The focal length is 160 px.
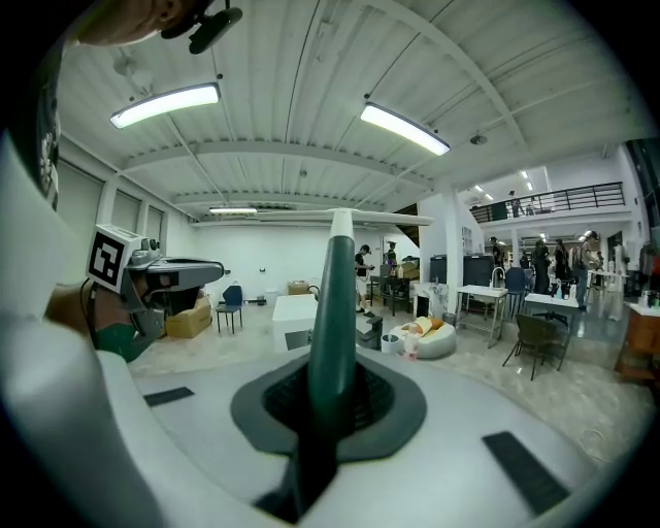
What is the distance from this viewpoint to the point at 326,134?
5.586 feet

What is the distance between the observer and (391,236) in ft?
19.71

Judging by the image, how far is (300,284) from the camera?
4671 millimetres

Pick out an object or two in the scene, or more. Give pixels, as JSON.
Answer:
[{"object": "handle", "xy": [335, 308]}, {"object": "blade", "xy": [339, 217]}]

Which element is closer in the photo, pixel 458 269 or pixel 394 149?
pixel 394 149

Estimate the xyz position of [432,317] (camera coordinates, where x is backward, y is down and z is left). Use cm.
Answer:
(-238.9, 87.8, -179.1)

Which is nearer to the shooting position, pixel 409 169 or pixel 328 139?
pixel 328 139

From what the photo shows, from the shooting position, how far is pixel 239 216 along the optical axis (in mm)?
4380

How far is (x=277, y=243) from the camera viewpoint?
488.1cm

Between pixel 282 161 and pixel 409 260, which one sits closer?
pixel 282 161

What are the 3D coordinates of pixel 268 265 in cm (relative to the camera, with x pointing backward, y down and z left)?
(-480.1, -5.8, 200.6)

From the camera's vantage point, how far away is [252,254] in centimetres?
464.3

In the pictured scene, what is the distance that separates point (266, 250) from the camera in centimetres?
478.2

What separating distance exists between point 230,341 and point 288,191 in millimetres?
3345

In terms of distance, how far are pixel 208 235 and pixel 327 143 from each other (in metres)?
4.59

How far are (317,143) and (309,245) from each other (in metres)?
3.51

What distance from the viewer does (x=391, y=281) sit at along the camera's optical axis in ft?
12.01

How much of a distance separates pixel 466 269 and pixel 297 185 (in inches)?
150.74
